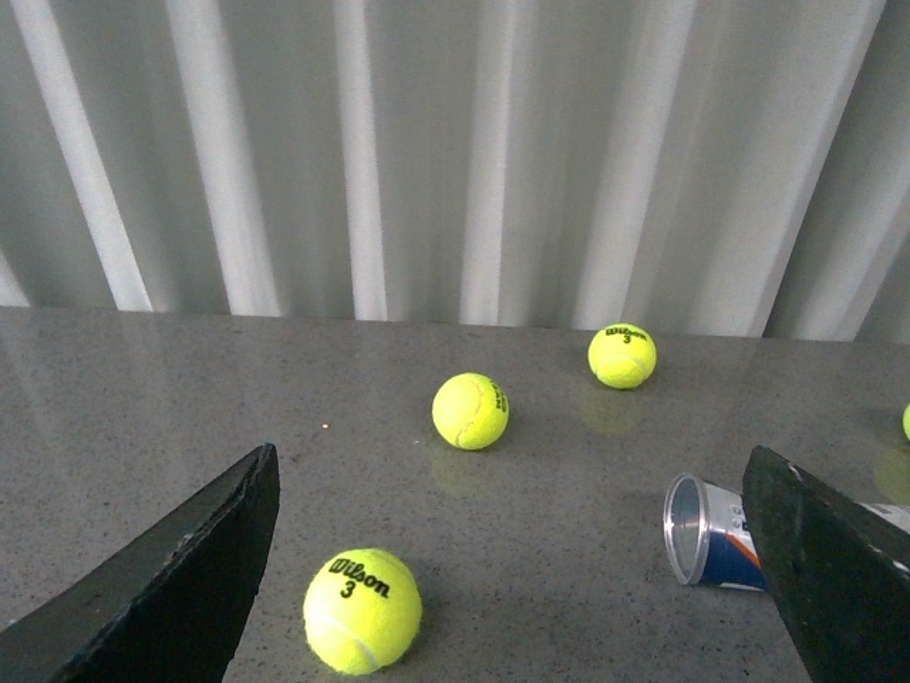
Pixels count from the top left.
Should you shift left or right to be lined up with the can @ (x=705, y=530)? I'm going with right.
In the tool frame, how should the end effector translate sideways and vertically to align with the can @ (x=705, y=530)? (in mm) You'd move 152 millimeters right and 210 millimeters down.
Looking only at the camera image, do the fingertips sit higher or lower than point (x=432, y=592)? The fingertips are higher in the camera image.
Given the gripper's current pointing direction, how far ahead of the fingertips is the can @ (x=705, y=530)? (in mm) It's 177 millimeters.
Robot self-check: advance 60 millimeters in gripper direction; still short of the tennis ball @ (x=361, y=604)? Yep.
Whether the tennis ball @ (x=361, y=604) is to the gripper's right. Nope.
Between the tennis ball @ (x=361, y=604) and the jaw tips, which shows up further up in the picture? In the picture, the jaw tips appear further up.
